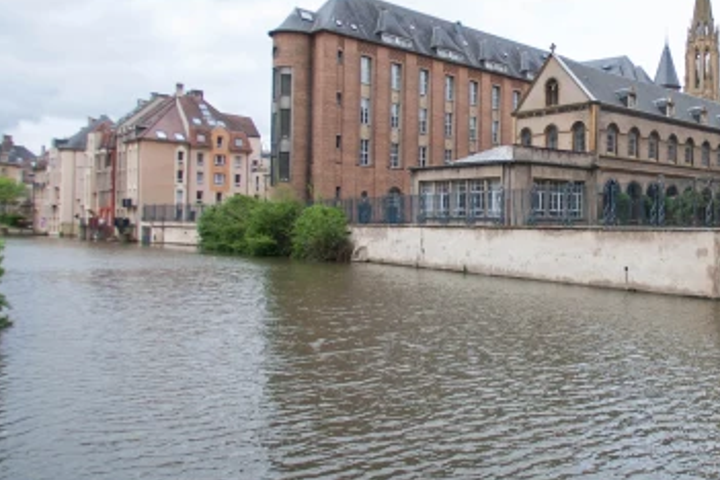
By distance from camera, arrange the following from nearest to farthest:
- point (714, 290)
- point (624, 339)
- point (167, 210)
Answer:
1. point (624, 339)
2. point (714, 290)
3. point (167, 210)

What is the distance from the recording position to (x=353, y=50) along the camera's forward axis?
56.6 metres

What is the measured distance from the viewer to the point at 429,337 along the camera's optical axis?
1674 centimetres

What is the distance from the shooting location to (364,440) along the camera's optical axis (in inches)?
377

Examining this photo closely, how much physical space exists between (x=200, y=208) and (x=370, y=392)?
57563 mm

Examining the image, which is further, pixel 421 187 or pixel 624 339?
pixel 421 187

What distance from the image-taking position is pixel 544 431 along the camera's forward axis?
9.42 m

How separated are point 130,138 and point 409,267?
2023 inches

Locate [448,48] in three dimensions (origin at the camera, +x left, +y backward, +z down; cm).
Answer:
(-763, -6349, -1656)

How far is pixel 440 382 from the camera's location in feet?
40.4

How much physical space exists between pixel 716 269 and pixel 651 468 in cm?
1676

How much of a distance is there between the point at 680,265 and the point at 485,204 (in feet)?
52.4

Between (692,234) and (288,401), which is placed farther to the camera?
(692,234)

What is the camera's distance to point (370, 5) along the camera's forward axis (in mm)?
59848

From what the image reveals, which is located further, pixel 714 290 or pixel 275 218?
pixel 275 218

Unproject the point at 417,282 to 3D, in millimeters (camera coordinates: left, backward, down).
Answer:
(-2437, -30519, 1629)

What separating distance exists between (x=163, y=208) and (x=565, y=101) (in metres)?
41.2

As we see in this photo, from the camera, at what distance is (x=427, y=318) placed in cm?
1966

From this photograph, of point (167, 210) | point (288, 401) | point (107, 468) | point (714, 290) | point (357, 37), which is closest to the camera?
point (107, 468)

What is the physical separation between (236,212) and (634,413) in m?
44.7

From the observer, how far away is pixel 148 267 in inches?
1568

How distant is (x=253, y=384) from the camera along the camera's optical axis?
41.6ft

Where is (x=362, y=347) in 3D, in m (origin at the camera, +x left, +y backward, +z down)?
(-0.16, -15.69, 2.11)
